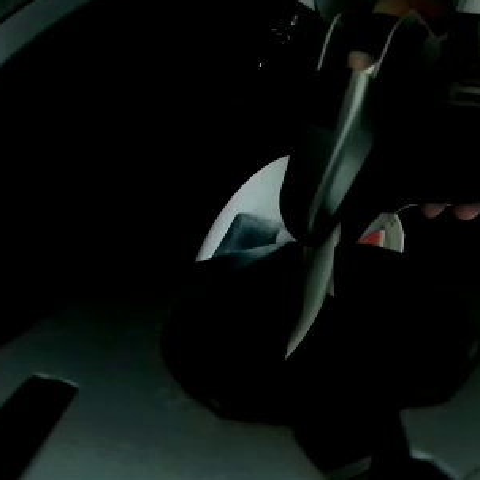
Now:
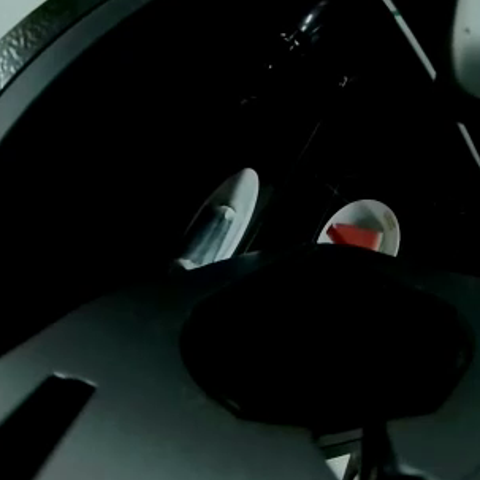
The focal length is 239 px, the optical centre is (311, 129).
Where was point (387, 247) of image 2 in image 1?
[391, 244]
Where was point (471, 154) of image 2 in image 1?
hidden
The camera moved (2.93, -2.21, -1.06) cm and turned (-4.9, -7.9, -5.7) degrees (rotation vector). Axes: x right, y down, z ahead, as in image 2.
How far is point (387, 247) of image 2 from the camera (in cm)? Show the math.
In image 1: (391, 244)
Lens distortion: too large to triangulate
Depth ≈ 29.4 cm
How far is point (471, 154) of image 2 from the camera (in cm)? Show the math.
In image 1: hidden, so can't triangulate
Depth ≈ 31.8 cm
